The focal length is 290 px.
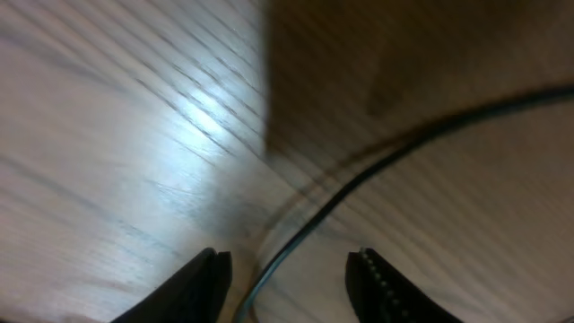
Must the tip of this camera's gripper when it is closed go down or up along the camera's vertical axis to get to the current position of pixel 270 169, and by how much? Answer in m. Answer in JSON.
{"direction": "up", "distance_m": 0.030}

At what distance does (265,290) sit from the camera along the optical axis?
18.1 cm

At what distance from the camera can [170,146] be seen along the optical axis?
0.132 m

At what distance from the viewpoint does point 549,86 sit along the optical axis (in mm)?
119

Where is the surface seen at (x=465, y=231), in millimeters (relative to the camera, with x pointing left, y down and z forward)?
(-96, 38, 158)

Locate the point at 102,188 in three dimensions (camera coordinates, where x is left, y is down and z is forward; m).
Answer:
(0.092, 0.013, 0.143)

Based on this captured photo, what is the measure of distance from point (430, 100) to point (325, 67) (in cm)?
4.7

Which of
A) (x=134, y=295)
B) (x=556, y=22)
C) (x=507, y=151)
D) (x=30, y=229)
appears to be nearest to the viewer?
(x=556, y=22)

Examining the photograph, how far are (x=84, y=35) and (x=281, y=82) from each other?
0.249ft

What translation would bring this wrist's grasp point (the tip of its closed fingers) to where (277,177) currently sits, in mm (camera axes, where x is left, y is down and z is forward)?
(5, -26, 45)

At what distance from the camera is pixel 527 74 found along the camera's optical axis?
116mm

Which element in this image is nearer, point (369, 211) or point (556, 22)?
point (556, 22)

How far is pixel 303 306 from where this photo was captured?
189 mm

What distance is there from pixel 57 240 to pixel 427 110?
20.2cm

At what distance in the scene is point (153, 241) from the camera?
161 mm

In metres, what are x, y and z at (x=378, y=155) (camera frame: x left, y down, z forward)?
(-0.041, -0.003, 0.134)

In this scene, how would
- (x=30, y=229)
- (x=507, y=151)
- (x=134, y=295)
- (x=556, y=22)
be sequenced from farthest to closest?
(x=134, y=295) > (x=30, y=229) > (x=507, y=151) > (x=556, y=22)

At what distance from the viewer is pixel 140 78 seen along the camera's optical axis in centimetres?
11.6

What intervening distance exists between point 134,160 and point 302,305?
13.5 cm

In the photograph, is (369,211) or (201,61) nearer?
(201,61)

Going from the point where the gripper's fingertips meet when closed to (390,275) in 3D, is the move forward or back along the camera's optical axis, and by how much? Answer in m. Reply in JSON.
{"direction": "back", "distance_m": 0.022}

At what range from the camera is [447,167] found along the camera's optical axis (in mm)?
138

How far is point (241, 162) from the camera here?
0.136 meters

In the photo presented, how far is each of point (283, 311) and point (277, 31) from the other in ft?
0.556

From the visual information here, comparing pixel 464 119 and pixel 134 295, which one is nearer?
pixel 464 119

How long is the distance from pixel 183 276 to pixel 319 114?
3.21 inches

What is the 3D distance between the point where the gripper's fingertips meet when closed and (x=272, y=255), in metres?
0.074
